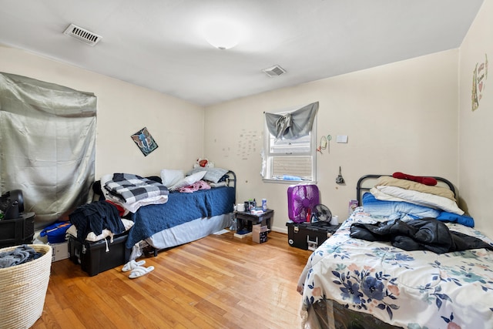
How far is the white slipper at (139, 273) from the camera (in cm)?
213.3
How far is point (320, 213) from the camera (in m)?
2.861
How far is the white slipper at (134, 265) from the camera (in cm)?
225.0
